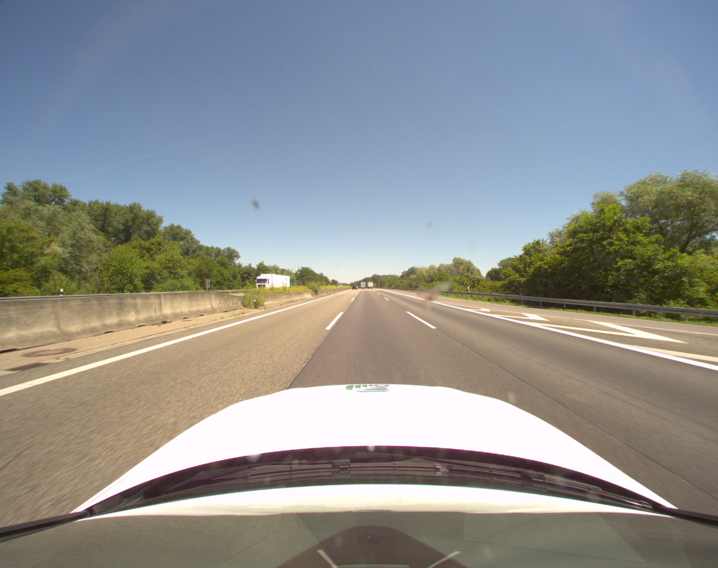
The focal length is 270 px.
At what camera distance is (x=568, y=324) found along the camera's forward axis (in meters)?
10.1

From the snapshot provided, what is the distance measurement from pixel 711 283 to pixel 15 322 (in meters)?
29.0

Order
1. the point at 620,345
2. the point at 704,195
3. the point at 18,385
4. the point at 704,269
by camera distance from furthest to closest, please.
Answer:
the point at 704,195 > the point at 704,269 > the point at 620,345 > the point at 18,385

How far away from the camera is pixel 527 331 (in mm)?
8599

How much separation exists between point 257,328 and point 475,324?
8.14m

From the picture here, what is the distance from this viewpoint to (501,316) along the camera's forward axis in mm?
12684

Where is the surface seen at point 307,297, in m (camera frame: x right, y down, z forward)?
(-6.60, 1.72, 31.29)

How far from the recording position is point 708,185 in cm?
1774

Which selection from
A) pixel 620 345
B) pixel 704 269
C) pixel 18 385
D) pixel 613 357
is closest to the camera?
pixel 18 385

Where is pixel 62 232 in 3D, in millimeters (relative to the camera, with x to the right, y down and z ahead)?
(-40445, -6632, 36016)

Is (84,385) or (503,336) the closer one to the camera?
(84,385)

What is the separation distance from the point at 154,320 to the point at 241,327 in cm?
346

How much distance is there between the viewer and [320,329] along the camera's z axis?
30.6ft

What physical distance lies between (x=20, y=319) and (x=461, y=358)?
1032cm

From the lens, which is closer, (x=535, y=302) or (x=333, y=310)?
(x=333, y=310)

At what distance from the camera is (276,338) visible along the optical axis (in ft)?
25.4

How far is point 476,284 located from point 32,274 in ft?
167

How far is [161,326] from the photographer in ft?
33.1

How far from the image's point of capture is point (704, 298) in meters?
14.7

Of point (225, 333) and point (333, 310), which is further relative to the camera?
point (333, 310)

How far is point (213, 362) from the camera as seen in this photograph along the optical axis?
17.6 ft

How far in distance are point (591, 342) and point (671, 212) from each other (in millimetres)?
21243

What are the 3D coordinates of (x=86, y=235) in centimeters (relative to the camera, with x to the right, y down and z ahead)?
(-3590, -599, 3472)
